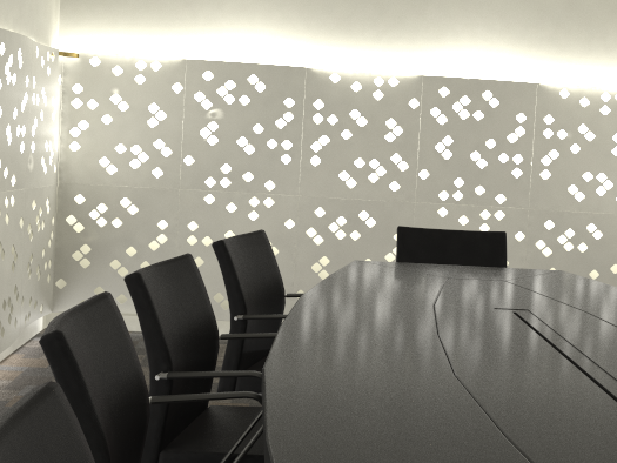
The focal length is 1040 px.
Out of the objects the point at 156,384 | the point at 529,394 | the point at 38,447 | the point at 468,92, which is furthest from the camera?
the point at 468,92

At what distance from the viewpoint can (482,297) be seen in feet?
9.36

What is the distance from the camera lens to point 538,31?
539 centimetres

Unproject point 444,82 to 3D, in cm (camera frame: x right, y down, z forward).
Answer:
(69, -76, 526)

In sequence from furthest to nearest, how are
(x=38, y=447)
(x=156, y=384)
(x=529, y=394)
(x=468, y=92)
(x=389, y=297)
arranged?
1. (x=468, y=92)
2. (x=389, y=297)
3. (x=156, y=384)
4. (x=529, y=394)
5. (x=38, y=447)

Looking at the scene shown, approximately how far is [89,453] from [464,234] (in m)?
2.69

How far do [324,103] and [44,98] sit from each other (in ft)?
4.41

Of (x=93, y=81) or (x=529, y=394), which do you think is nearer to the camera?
(x=529, y=394)

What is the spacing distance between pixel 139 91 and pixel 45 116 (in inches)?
20.4

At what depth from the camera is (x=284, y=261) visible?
5.35 metres

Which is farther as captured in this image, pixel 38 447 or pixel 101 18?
pixel 101 18

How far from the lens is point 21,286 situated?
4.76m

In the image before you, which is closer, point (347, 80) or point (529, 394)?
point (529, 394)

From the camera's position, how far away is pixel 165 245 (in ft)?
17.5

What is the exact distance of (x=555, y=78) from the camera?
5406mm

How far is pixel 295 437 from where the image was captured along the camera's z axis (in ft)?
4.83

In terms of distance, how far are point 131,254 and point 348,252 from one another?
3.68 feet

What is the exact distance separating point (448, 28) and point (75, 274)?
7.46 ft

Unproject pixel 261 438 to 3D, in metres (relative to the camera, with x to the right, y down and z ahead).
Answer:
(-0.10, 0.47, 2.39)

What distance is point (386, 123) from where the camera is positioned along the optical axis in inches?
214

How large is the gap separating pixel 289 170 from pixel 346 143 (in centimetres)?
32

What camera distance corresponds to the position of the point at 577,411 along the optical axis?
5.48ft

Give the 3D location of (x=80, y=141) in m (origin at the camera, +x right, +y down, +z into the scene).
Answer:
(-1.12, -0.45, 5.29)
